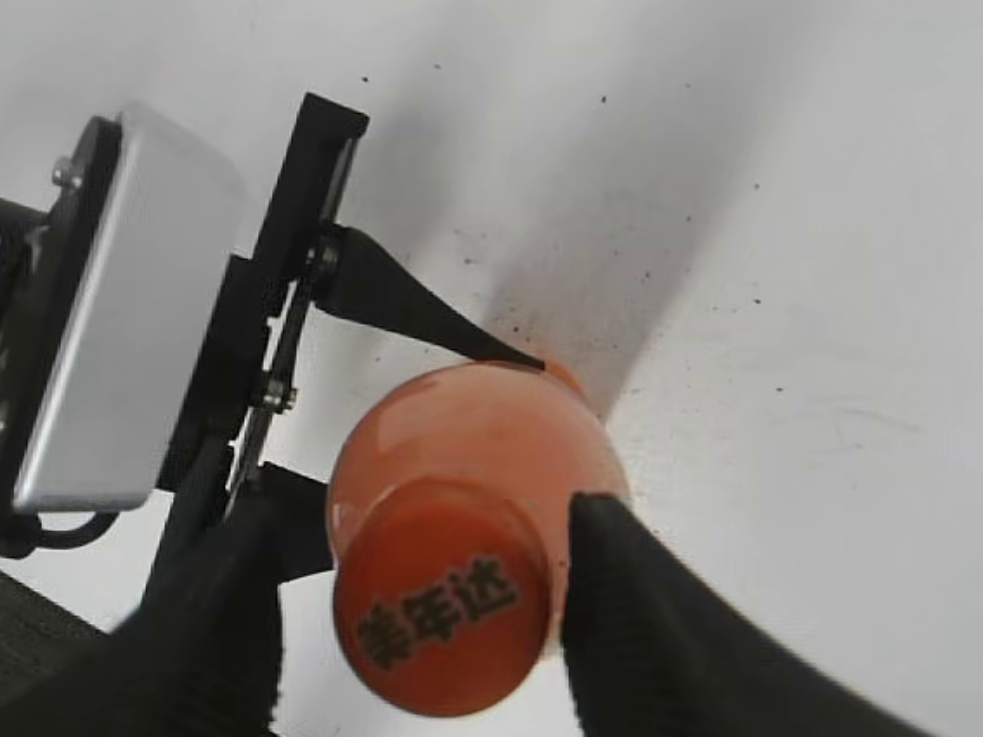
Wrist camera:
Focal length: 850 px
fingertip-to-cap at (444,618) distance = 13 millimetres
